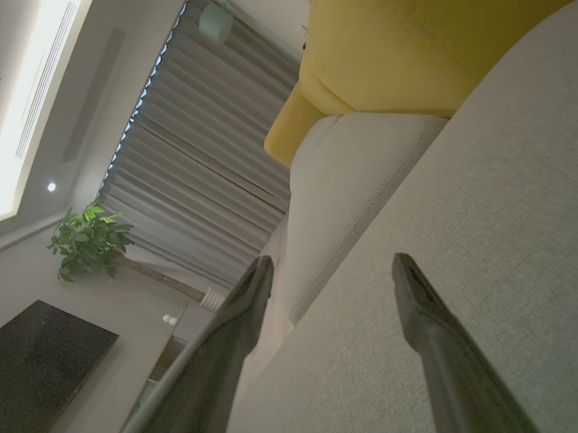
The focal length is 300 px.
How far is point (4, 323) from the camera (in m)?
2.114
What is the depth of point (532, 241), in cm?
18.8
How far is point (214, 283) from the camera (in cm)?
396.2
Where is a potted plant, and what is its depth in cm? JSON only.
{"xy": [87, 240], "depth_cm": 277.0}
